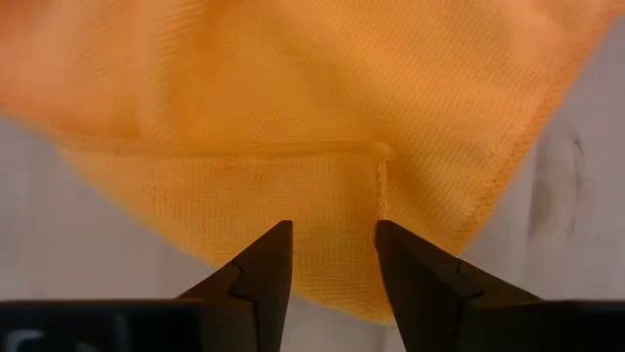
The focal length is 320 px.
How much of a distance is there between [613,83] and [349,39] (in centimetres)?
9.1

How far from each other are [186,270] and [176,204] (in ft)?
0.089

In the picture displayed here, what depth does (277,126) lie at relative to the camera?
120 mm

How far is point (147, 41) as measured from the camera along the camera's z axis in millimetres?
124

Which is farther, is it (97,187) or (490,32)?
(97,187)

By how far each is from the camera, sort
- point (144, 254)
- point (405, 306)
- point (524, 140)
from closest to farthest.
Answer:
point (405, 306) → point (524, 140) → point (144, 254)

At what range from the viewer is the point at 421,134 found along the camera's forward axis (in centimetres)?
11.0

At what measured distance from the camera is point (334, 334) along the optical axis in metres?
0.120

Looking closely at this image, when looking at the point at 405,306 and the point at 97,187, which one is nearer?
the point at 405,306

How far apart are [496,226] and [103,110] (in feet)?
0.525

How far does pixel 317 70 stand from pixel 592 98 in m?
0.095

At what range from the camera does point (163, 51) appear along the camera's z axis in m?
0.122

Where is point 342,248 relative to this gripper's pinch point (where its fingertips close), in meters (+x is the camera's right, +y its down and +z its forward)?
(0.001, 0.007, 0.007)

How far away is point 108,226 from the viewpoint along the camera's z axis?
0.132 m

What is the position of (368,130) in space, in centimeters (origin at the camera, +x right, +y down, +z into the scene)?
(2.1, -1.7, 11.5)

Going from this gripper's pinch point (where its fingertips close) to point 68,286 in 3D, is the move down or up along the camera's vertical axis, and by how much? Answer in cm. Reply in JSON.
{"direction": "down", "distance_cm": 2.8}

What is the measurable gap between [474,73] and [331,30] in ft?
0.172

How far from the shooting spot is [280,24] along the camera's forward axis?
11.9 cm

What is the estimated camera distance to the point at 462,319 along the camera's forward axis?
59 millimetres

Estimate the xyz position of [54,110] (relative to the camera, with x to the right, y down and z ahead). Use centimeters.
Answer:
(-10.9, -2.9, 13.3)

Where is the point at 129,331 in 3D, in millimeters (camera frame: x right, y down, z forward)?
(-21, 18, 36)

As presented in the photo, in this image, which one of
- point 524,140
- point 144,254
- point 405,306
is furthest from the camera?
point 144,254

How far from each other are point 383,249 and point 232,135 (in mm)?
70

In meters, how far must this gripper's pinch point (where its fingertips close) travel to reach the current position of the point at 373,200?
0.017

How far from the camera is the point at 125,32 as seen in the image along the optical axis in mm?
128

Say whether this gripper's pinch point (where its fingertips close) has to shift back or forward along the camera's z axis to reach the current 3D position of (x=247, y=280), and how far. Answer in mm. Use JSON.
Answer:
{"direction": "back", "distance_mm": 44}

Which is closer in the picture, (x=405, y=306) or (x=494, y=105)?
(x=405, y=306)
